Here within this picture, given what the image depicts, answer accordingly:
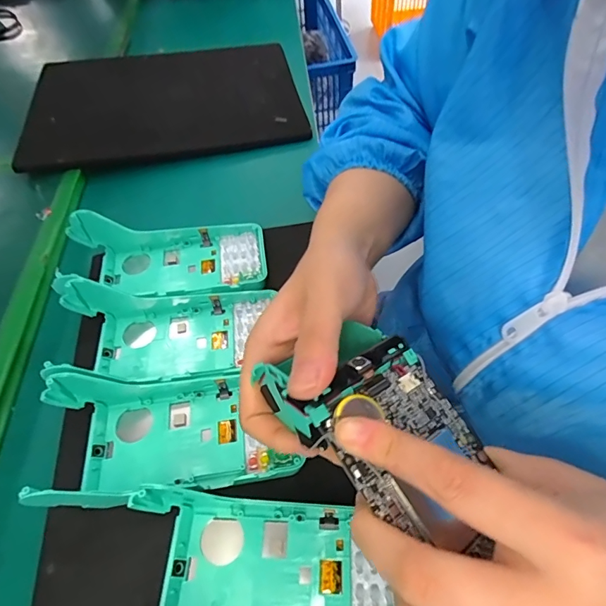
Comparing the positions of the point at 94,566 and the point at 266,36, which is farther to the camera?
the point at 266,36

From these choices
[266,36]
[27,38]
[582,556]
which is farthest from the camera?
[266,36]

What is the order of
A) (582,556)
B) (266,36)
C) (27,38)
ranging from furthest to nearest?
(266,36), (27,38), (582,556)

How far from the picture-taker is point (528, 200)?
227 millimetres

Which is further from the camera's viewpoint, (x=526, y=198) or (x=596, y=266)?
(x=526, y=198)

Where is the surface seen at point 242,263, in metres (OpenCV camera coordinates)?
(-0.057, -0.037, 0.389)

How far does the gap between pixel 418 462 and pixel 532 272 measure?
0.387 feet

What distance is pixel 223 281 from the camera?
376 millimetres

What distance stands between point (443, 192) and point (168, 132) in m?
0.378

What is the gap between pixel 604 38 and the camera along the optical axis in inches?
6.67

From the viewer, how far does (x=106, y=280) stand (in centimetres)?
38.7

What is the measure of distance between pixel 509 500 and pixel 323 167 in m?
0.279

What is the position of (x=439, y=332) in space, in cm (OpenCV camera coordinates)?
(8.2, 1.8, 25.0)

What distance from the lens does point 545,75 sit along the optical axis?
0.220 metres

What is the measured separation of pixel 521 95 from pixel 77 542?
38.3cm

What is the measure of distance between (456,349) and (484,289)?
0.037 meters

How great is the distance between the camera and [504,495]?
14.5cm

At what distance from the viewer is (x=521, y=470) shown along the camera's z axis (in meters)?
0.190

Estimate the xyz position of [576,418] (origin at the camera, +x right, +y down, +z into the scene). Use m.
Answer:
(0.135, 0.057, 0.204)

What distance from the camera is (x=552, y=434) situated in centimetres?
21.5

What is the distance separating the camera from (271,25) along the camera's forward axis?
831mm

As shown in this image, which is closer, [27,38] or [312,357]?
[312,357]

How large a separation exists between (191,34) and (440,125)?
753mm
